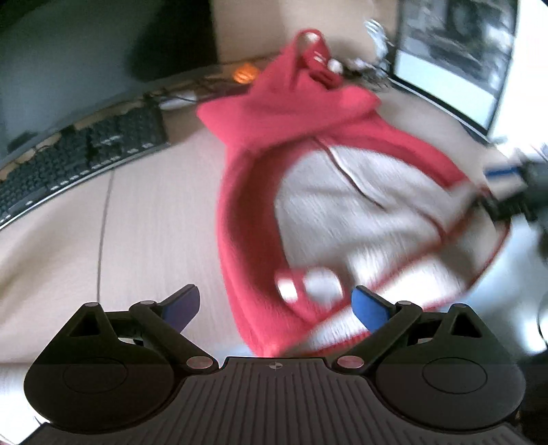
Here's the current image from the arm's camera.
Work out how far the spot at column 271, row 50 is from the spot at column 397, row 253. Report lengths in metres. Round it.
0.57 m
If I drew a straight line from the spot at column 334, row 403 to the spot at column 158, row 250, how long would it be (metres)? Round it.
0.26 m
Does the spot at column 397, row 253 appear deeper in the image than the spot at column 366, row 110? Answer yes or no.
no
is the spot at column 271, row 50 nearer to camera compared to the spot at column 309, row 191
Answer yes or no.
no
How far is the spot at column 158, row 250 from me, looking through this camera (metres)? Round it.
0.27 m
Taking 0.03 m as the threshold, is the spot at column 334, row 403 beyond it from the camera? Answer yes or no.
yes
